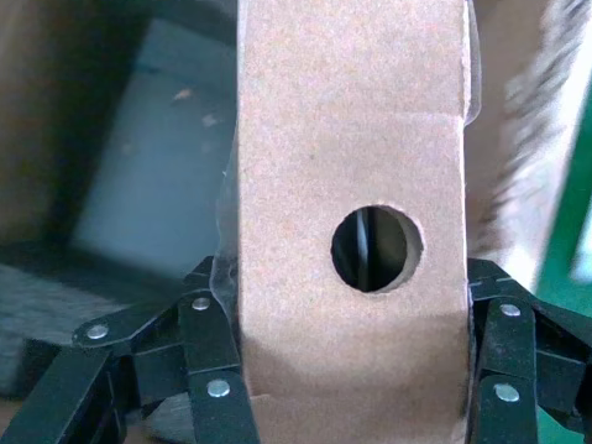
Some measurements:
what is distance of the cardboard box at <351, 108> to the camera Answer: 4.6 in from the camera.
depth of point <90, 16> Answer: Approximately 16.2 in.
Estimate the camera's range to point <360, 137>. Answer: 4.6 in.
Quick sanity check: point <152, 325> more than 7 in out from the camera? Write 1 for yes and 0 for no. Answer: 0
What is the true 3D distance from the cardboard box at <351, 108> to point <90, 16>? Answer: Somewhere around 14.3 in.
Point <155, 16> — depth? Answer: That's 16.6 in.
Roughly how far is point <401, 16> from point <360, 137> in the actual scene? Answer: I get 1.1 in.
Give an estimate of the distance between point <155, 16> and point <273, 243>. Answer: That's roughly 14.3 in.
